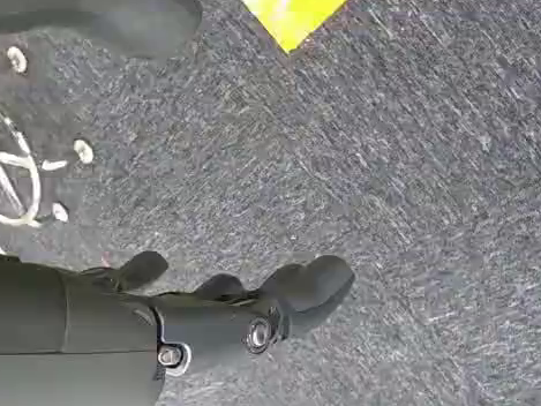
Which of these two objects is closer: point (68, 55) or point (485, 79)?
point (485, 79)

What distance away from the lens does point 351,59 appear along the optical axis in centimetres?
63.9

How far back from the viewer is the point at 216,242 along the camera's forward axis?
886mm

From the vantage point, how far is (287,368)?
0.959 meters

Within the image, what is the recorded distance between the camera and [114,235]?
992 millimetres

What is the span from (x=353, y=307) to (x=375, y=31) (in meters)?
0.428

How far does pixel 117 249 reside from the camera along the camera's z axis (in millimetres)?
1007

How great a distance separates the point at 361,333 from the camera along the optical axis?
0.842 metres

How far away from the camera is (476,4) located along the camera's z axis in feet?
1.822

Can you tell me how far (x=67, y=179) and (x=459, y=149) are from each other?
0.722 meters

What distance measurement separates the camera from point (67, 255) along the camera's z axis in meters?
1.089

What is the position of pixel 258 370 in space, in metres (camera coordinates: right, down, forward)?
(-0.026, 0.338, 0.997)

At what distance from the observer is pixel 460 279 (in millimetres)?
718

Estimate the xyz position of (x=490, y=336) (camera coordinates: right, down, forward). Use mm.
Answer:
(309, 190, 740)

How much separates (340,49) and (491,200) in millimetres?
263

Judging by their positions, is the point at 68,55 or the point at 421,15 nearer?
the point at 421,15

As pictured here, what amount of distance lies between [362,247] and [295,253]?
0.114 m

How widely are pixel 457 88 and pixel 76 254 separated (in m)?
0.835

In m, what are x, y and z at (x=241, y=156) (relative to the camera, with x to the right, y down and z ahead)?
(-0.047, -0.072, 0.779)

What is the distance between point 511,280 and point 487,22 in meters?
0.331

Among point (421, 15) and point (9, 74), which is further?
point (9, 74)
